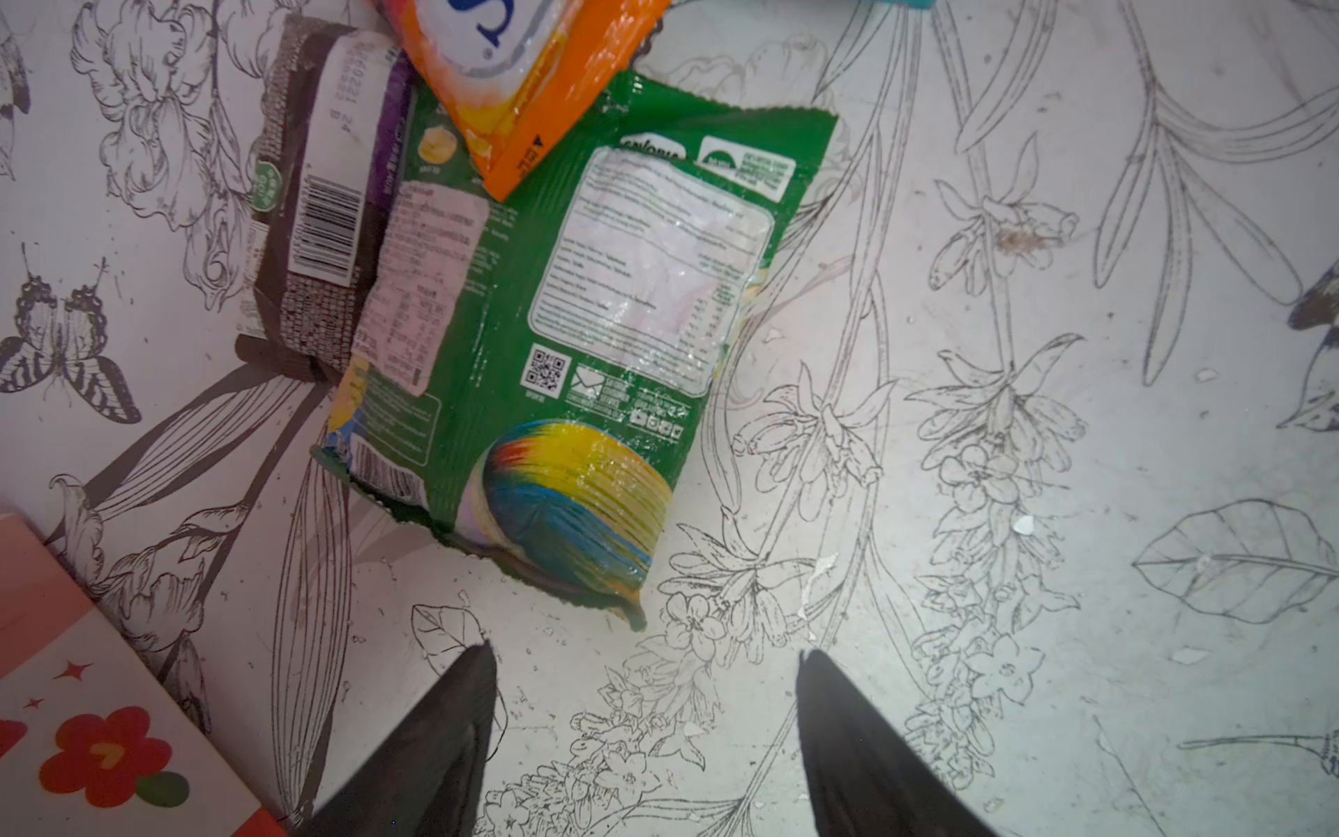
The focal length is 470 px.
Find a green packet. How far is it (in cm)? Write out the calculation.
Pixel: (551, 312)
Opposite edges: (458, 546), (638, 75)
Size in the image = √((638 - 458)² + (546 - 75)²) = 504 px
Actual size ≈ 15.5 cm
Depth = focal length · actual size / size in the image = 470 · 15.5 / 504 = 14.5 cm
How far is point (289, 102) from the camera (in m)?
0.162
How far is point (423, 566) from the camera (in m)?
0.185
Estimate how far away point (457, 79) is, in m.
0.130
